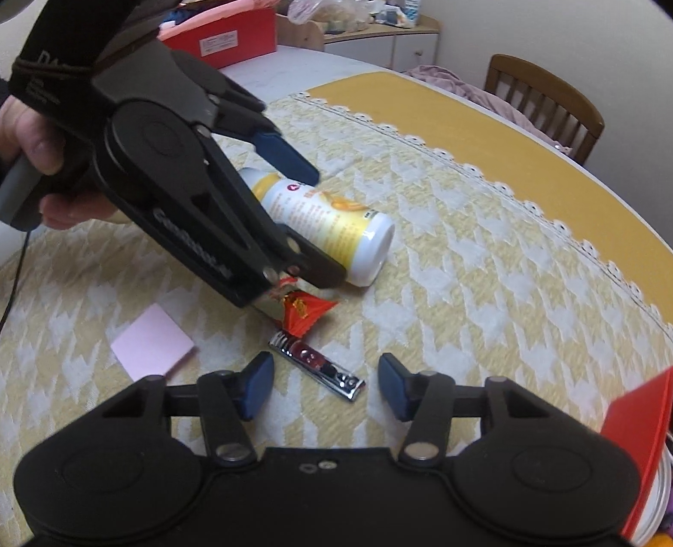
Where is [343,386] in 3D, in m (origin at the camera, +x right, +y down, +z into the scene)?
(0.004, 0.056, 0.153)

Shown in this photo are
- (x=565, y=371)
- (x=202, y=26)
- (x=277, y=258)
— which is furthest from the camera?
(x=202, y=26)

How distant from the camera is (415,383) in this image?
0.103 m

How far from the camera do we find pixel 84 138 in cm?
7.7

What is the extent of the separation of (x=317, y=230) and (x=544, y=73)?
99.0 cm

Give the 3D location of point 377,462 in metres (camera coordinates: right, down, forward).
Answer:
(0.008, 0.036, 0.053)

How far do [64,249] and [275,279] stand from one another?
24.2cm

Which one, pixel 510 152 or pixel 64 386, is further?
pixel 510 152

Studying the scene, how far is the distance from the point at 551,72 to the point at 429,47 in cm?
41.7

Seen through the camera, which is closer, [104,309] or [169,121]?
[169,121]

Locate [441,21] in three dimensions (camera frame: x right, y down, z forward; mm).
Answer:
(368, -880, 810)

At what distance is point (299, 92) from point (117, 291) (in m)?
0.339

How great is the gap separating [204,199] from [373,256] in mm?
95

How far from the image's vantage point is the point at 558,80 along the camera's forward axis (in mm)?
632

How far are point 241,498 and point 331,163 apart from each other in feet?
0.891

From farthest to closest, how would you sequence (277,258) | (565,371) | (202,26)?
(202,26) > (565,371) > (277,258)

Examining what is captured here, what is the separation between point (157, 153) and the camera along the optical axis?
8.7 centimetres

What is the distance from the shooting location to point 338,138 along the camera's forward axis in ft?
1.001

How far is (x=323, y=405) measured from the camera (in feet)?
0.506

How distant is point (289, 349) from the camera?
167mm

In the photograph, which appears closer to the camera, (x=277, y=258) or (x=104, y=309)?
(x=277, y=258)

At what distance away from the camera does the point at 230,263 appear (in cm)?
10.2

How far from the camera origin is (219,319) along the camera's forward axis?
0.181 meters
